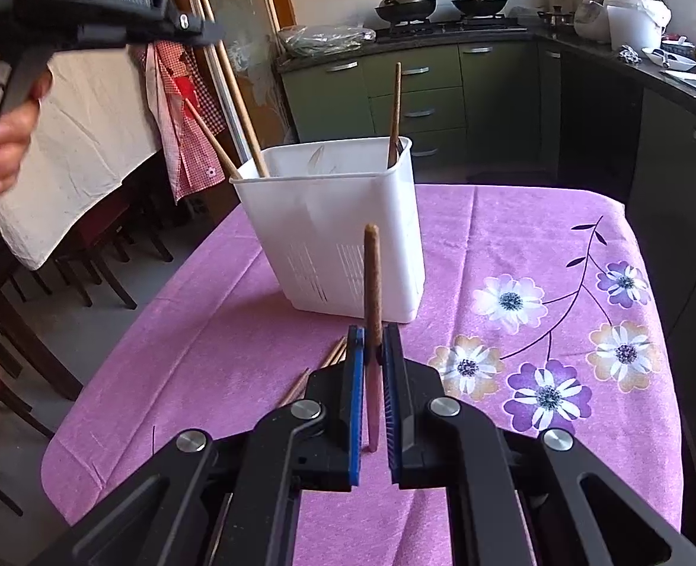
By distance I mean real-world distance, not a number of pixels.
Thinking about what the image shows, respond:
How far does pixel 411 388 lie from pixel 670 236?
1.025m

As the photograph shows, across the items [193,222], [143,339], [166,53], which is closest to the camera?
[143,339]

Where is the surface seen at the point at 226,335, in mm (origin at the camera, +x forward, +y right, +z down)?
(379, -131, 58)

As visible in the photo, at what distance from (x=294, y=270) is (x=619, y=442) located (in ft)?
1.024

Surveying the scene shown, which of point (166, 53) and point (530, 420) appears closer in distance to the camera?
point (530, 420)

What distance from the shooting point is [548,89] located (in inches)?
52.21

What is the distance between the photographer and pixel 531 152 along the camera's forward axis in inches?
66.58

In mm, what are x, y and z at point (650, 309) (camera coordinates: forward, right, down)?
(260, 287, 34)

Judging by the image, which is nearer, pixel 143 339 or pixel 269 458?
pixel 269 458

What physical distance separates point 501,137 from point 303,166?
1716 mm

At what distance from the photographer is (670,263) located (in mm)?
692

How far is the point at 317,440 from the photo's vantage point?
7.8 cm

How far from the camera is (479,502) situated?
0.053 metres

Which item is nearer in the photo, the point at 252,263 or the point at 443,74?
the point at 252,263

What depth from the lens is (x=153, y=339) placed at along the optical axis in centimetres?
39.9

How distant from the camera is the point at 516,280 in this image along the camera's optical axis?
1.112 feet

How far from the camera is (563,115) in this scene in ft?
4.088

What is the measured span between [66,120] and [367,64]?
4.317 feet

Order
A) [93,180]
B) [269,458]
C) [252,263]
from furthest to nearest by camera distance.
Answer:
[93,180] → [252,263] → [269,458]

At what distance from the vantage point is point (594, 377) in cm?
24.0

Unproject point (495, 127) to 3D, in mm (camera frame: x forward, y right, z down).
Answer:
(1629, 752, -783)

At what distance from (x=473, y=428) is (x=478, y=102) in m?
1.845

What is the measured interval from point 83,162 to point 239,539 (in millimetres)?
1169
